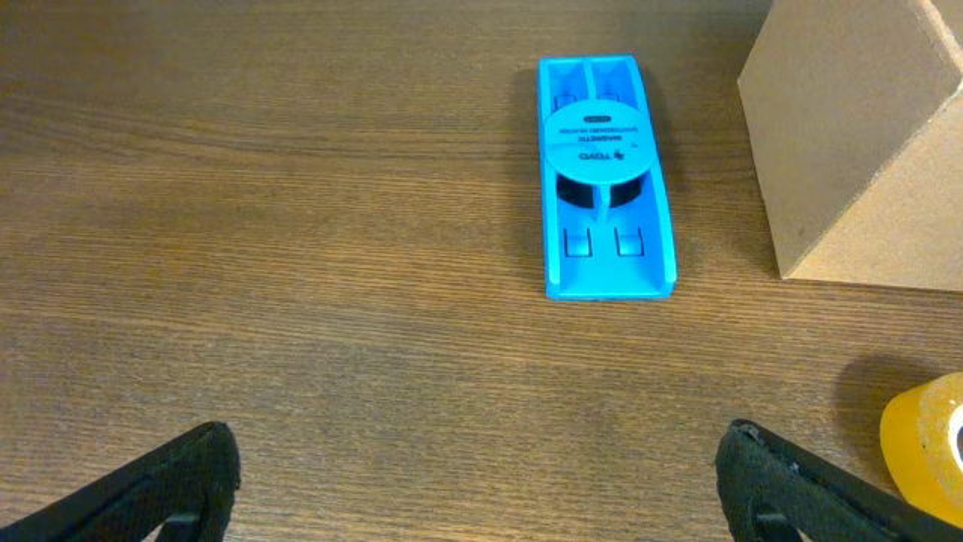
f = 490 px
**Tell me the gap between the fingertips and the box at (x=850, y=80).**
18.4 cm.

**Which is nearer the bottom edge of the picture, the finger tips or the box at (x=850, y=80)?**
The finger tips.

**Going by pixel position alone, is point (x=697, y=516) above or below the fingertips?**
Below.

